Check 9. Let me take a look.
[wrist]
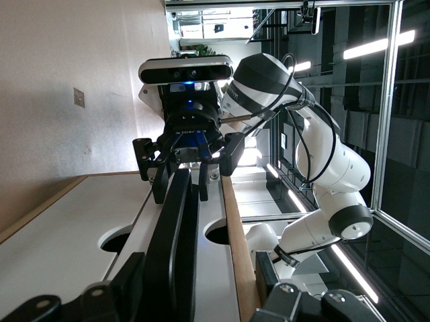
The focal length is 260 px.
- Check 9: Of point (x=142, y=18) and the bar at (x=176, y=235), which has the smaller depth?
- The bar at (x=176, y=235), I think.
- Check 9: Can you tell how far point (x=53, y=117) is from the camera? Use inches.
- Roughly 12.1 inches.
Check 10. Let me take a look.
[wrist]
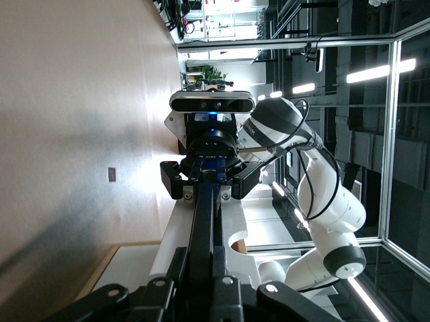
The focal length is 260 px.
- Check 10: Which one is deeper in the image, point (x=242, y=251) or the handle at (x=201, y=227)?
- Looks like point (x=242, y=251).
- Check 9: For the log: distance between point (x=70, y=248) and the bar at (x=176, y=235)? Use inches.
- They're about 4.3 inches apart.
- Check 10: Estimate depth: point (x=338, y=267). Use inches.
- That's 26.8 inches.
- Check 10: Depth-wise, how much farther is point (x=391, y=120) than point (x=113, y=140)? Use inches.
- 37.7 inches behind.
